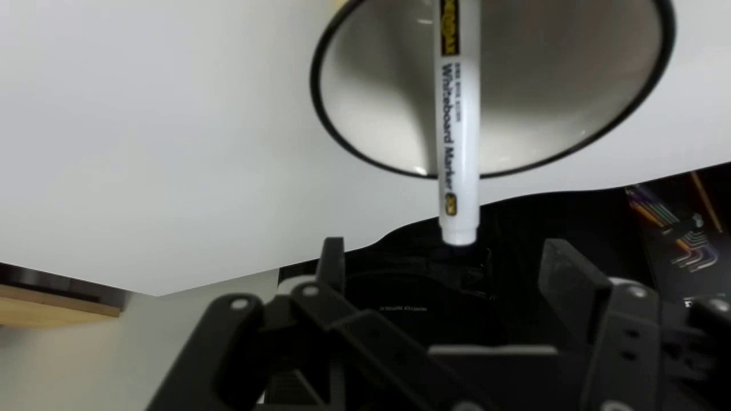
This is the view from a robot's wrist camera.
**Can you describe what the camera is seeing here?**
A whiteboard marker sticks out over a pale, dark-rimmed dish or bowl, which rests on a white surface. Black gripper jaws reach in from the bottom of the view. Beyond the edge of the white surface is a dark area, with some colourful bent tools off to the right.

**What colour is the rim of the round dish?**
The rim is black or very dark.

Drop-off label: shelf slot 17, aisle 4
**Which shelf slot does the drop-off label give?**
Slot 17.

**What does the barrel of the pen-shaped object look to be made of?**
It looks like it is made of plastic.

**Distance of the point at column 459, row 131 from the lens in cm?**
~13.8 centimetres

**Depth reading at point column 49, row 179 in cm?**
~36.0 centimetres

